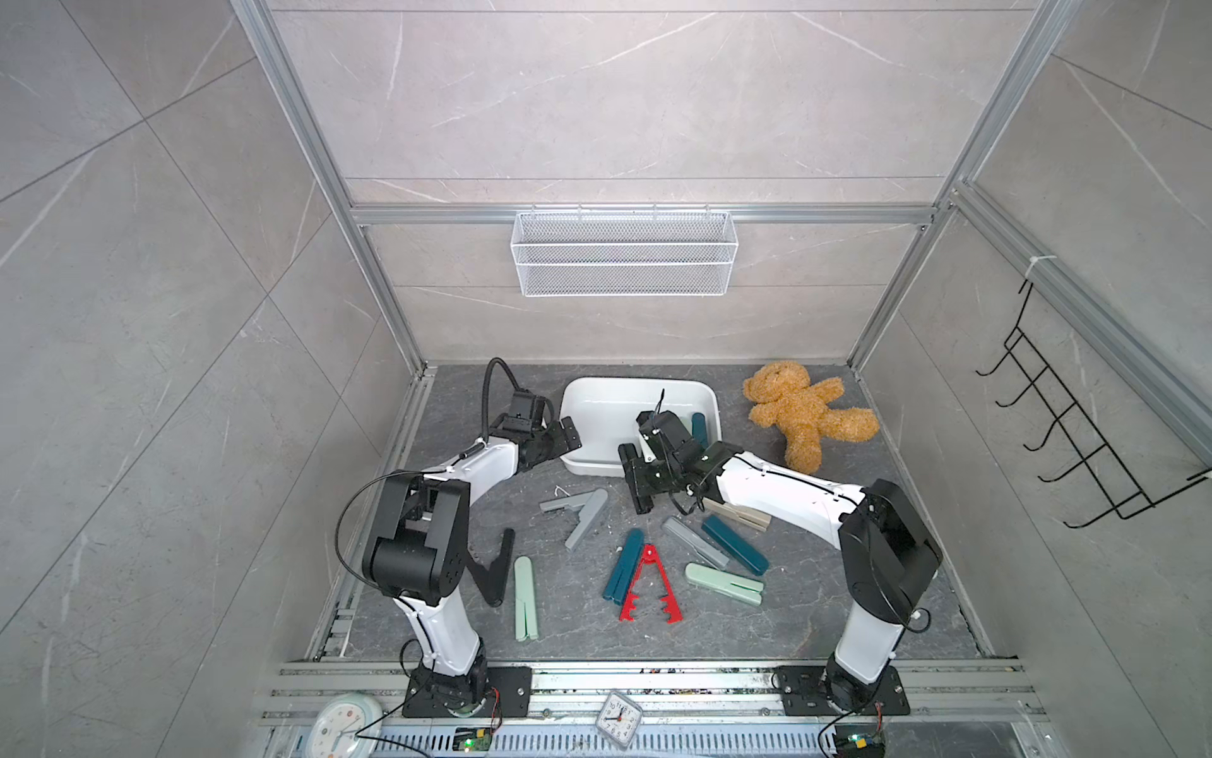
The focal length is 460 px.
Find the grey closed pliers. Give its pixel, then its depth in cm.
(705, 548), 87.4 cm
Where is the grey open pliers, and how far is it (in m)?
(589, 505), 0.948 m
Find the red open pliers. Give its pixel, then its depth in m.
(649, 554), 0.876 m
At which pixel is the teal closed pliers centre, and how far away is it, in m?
(619, 586), 0.842 m
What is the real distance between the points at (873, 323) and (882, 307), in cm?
4.8
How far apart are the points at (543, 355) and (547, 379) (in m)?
0.090
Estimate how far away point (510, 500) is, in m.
0.981
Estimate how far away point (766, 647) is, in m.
0.801
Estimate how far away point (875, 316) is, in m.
1.144
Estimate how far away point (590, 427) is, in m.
1.143
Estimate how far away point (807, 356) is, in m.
1.268
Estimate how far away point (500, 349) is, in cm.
124.3
